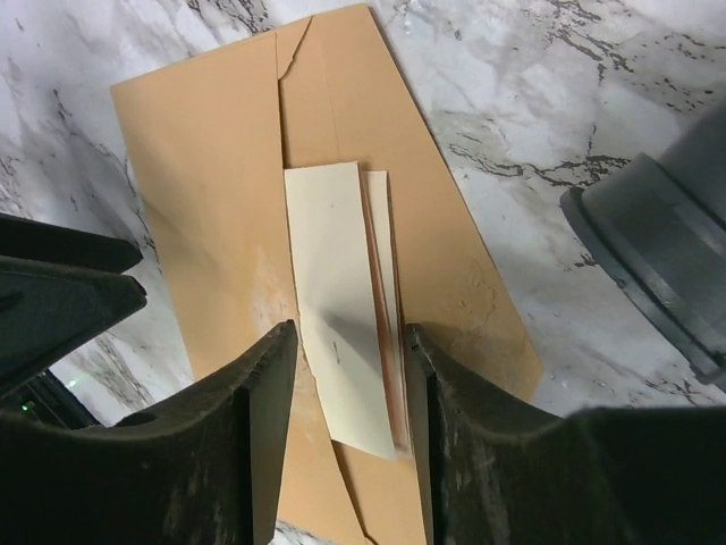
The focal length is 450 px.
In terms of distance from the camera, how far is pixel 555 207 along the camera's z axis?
11.6 centimetres

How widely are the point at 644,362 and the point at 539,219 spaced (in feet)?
0.156

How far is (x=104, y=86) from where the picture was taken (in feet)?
0.622

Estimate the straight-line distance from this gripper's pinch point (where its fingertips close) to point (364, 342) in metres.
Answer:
0.013

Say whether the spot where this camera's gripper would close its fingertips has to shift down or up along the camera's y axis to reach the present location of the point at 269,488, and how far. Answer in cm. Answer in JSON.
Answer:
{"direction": "down", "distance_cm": 3.4}

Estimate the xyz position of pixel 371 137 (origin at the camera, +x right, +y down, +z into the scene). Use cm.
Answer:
(0.2, -4.2, 13.5)

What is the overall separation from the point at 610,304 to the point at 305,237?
0.099 metres

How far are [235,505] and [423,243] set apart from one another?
0.088m

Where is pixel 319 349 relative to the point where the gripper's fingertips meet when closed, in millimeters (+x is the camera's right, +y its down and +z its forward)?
(-12, 9, 24)

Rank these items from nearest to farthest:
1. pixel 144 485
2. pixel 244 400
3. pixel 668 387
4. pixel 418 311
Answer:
pixel 144 485 → pixel 244 400 → pixel 668 387 → pixel 418 311

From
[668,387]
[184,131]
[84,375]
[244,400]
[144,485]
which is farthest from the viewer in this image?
[84,375]

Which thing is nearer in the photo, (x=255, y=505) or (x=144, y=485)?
(x=144, y=485)

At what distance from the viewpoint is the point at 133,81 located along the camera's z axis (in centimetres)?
17.9

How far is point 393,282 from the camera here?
0.484ft

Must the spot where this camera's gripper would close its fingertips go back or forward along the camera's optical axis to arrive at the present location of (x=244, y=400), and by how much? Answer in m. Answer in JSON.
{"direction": "back", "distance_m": 0.060}

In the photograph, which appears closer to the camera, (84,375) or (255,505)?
(255,505)

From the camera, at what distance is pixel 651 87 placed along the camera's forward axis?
0.321ft

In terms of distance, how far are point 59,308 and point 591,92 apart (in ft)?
0.555

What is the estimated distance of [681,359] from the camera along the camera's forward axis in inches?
4.46

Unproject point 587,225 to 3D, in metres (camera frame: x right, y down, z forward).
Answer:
(0.037, -0.008, 0.075)

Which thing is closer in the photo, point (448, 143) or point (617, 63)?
point (617, 63)

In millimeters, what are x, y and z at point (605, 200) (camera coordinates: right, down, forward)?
(42, -13, 77)

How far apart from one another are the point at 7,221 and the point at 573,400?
23.1 cm

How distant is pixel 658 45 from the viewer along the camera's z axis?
0.095 m

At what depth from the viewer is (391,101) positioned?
0.128 meters

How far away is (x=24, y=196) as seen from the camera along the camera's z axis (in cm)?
26.0

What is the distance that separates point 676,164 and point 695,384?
0.072 m
